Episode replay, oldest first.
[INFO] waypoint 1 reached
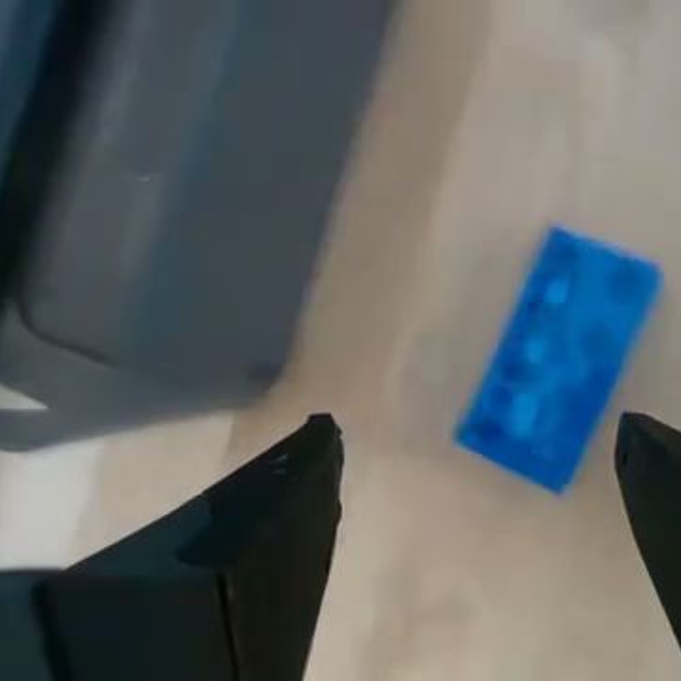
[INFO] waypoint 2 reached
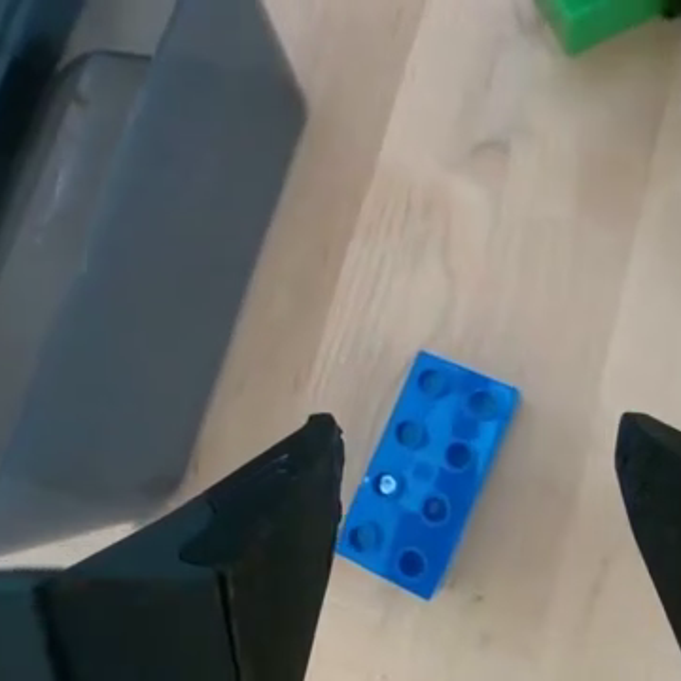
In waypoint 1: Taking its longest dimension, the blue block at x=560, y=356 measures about 6.2 centimeters.
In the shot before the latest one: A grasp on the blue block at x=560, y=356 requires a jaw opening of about 3.1 centimeters.
